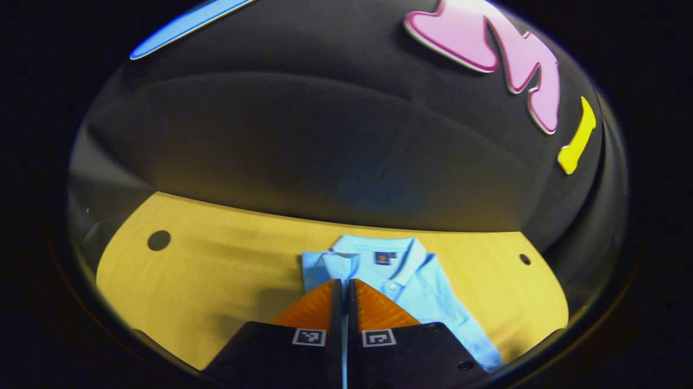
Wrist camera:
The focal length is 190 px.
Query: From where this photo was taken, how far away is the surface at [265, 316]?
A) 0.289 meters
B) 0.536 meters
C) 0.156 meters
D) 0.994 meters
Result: C
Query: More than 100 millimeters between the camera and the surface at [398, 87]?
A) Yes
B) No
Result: A
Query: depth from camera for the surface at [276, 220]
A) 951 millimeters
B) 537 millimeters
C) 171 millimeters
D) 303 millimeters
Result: D
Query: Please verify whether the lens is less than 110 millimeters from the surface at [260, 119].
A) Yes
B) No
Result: B
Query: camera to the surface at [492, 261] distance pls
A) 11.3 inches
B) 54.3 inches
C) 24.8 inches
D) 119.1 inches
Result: A
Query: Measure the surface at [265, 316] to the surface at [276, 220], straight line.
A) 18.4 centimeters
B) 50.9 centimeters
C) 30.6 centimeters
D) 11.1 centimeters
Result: A
